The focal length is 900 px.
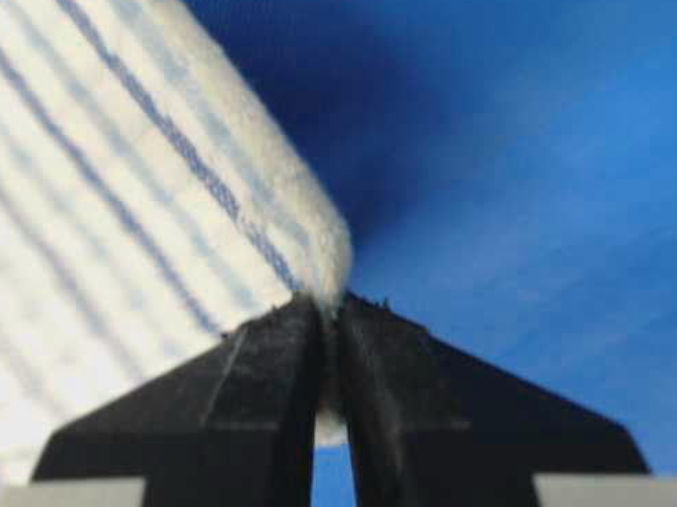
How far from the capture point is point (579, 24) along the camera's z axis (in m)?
0.212

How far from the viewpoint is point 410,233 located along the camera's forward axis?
22.2 centimetres

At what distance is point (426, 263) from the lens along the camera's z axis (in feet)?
0.734

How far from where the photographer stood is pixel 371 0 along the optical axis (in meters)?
0.210

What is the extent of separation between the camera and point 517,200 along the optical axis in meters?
0.221

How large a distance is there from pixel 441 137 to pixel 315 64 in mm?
35

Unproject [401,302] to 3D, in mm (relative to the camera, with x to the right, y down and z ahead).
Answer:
(16, 12, 226)

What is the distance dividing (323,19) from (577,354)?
0.340ft

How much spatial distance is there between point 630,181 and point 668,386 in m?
0.054

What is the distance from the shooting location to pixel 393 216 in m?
0.221

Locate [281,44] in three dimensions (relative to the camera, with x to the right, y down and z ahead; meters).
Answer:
(-0.013, -0.049, 0.212)

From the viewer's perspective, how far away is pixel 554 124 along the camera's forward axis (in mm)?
217

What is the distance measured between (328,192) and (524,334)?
2.40 inches

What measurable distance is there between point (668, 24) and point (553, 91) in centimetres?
3.0

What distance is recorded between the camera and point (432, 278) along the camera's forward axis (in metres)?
0.224

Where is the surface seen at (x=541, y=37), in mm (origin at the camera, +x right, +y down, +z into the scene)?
(47, -50, 213)

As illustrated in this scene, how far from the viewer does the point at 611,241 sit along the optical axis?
22.3 centimetres
